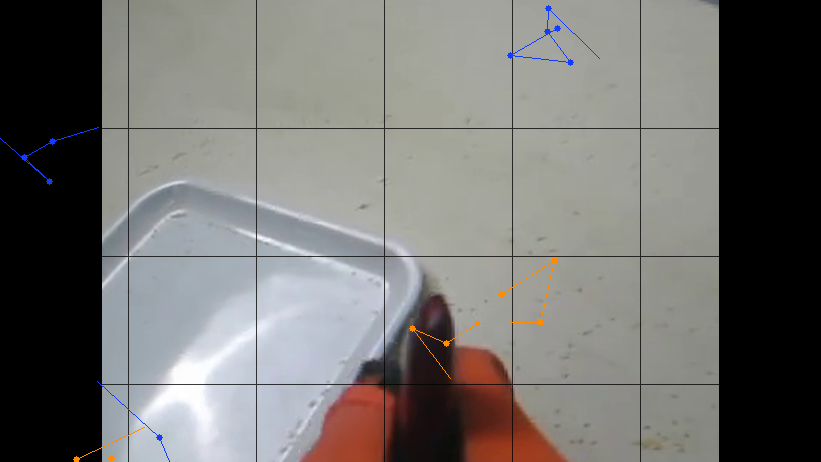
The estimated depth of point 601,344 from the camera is 32 centimetres.
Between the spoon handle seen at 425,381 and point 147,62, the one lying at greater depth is point 147,62.
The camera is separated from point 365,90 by 47 centimetres.
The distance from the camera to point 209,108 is 50 centimetres.
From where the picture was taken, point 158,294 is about 40 centimetres away.
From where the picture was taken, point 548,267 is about 35 centimetres away.
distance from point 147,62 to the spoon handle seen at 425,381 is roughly 52 centimetres
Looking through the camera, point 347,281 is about 37 centimetres away.
